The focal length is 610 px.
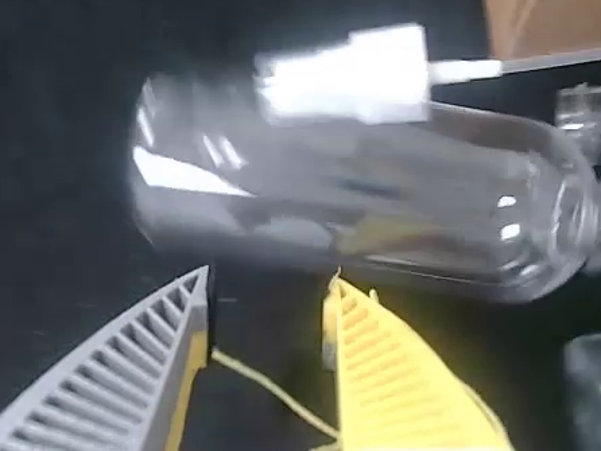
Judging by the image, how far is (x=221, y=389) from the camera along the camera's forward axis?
17.2 centimetres

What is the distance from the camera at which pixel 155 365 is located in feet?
0.329

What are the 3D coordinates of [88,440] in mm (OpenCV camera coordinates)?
(-29, 29, 85)

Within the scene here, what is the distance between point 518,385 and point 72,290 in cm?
12.7

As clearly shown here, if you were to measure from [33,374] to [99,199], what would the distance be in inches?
2.20

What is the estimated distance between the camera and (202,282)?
121 mm

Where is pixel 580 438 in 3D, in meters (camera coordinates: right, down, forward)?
(0.064, 0.048, 0.146)

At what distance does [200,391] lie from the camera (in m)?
0.173

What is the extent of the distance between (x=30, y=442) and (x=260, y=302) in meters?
0.093

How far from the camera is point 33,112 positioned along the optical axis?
0.194 m

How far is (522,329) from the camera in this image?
15.7 cm

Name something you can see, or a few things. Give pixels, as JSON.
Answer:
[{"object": "loose yellow thread", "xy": [267, 383]}]

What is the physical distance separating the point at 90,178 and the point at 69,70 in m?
0.037

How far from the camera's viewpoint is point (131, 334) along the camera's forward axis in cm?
10.9

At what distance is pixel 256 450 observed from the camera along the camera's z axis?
0.168 metres
